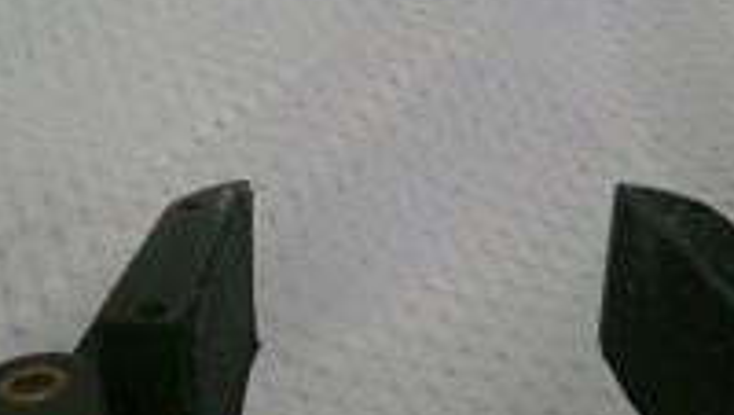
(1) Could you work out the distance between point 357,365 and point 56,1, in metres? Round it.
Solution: 0.11
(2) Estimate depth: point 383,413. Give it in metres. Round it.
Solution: 0.16
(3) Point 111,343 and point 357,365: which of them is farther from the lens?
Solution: point 357,365
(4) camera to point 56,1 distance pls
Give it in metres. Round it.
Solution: 0.18
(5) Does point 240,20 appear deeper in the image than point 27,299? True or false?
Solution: True
